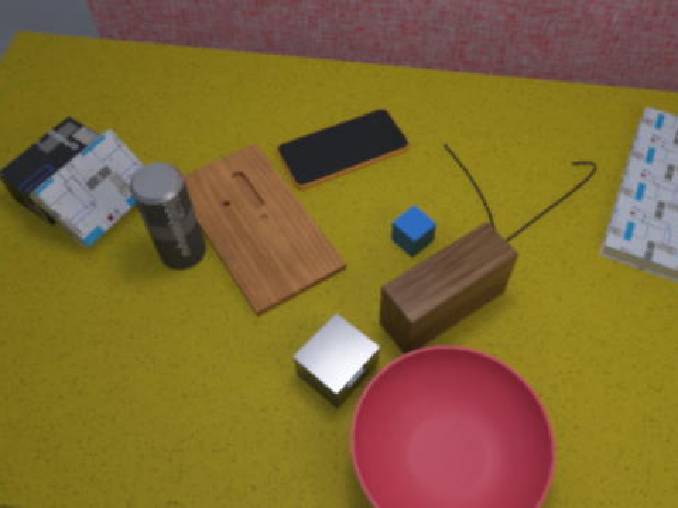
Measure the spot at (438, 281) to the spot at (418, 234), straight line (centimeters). 10.0 cm.
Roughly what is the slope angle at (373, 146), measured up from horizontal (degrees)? 0°.
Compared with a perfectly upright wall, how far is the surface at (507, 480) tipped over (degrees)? 56°.
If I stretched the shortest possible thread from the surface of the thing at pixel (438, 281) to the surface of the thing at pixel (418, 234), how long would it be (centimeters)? 4.6 cm.
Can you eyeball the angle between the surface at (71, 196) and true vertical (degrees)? 45°.
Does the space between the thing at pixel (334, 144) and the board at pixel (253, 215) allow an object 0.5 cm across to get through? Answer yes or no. Yes.
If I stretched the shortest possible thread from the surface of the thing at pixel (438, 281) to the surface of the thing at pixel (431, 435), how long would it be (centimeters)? 1.6 cm.
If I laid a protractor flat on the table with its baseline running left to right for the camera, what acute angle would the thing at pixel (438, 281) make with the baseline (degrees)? 34°.
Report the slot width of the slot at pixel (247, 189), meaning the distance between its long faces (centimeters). 1.5 cm.
